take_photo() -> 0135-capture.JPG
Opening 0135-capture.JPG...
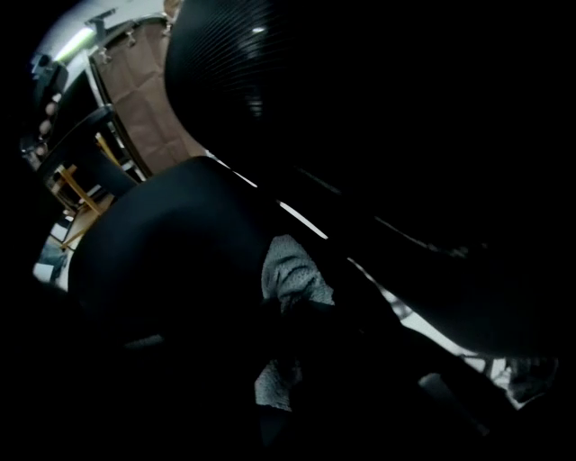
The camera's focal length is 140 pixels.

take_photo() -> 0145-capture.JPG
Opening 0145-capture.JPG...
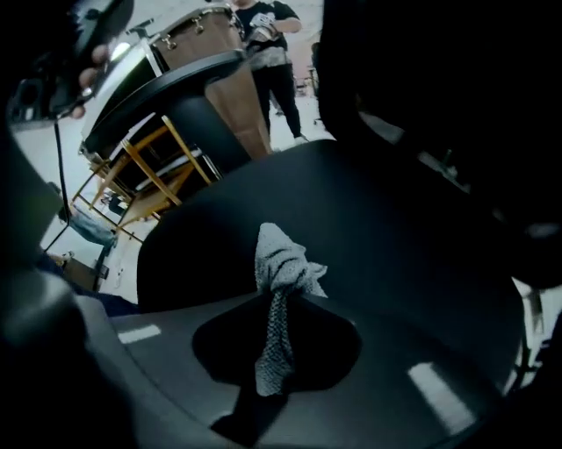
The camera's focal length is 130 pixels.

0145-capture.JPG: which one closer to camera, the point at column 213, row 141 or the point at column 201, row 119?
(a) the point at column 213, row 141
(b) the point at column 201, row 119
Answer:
(b) the point at column 201, row 119
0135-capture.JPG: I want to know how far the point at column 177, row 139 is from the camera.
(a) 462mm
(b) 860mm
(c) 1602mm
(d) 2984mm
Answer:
(a) 462mm
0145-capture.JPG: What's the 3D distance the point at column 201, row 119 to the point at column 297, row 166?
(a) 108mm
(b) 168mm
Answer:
(b) 168mm
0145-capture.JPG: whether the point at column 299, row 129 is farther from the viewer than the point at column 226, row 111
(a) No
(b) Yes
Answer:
(b) Yes
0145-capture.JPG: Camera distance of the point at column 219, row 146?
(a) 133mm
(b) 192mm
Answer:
(b) 192mm
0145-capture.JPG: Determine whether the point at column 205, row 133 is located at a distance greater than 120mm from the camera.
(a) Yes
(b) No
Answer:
(a) Yes
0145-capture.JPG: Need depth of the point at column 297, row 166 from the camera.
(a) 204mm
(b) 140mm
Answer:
(a) 204mm
